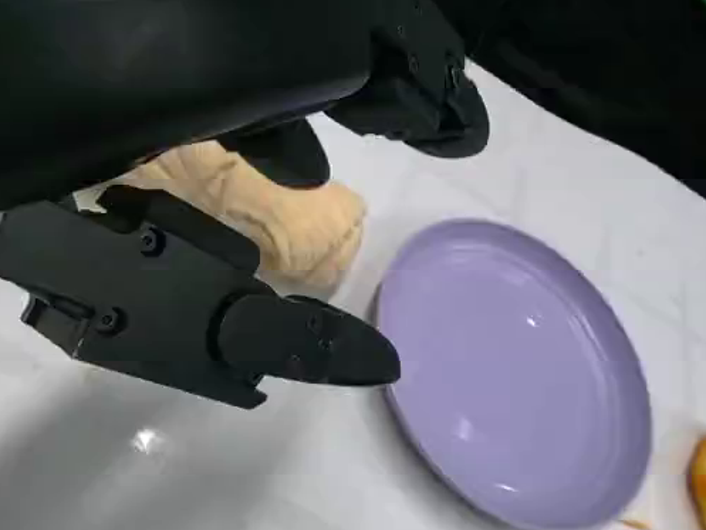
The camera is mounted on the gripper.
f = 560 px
Operator: What's the actual width across the plate at (517, 374)?
Options: 7.5 inches | 26.1 inches | 4.0 inches | 14.0 inches
Robot: 7.5 inches
Operator: Quick one: depth of the towel at (260, 213)?
Options: 52.0 inches | 111.6 inches | 11.3 inches | 24.2 inches
Robot: 11.3 inches
Operator: please estimate depth for the plate at (517, 374)
Options: 13.7 inches | 1.7 inches | 6.8 inches | 3.3 inches
Robot: 13.7 inches
